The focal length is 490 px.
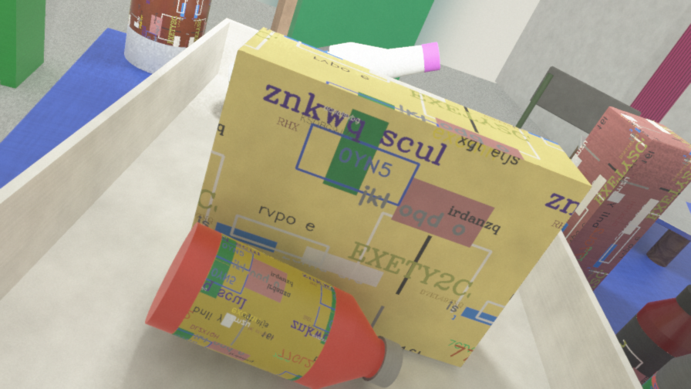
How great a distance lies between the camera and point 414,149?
285 millimetres

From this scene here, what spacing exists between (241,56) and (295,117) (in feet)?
0.146

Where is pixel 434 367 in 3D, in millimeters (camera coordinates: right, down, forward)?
(67, 129, 364)

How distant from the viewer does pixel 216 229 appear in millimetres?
321

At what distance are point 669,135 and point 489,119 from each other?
0.229 meters

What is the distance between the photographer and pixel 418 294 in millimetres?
338

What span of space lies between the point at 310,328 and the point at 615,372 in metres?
0.217

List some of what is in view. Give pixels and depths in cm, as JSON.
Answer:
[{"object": "box", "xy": [623, 187], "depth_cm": 43.6}, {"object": "bottle", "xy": [269, 315], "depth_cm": 26.5}]

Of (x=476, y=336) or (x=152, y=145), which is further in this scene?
(x=152, y=145)

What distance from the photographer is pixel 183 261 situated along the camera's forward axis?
0.827 ft

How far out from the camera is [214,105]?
0.572m

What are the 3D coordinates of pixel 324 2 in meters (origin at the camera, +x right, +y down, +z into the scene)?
(-0.086, -0.781, 1.982)

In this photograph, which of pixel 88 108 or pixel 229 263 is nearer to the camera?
pixel 229 263

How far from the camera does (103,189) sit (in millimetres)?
385

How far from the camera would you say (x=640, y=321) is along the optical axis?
397 millimetres

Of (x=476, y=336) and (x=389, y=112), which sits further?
(x=476, y=336)

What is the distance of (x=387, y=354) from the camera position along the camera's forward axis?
12.17 inches

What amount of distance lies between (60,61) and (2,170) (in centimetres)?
238.5
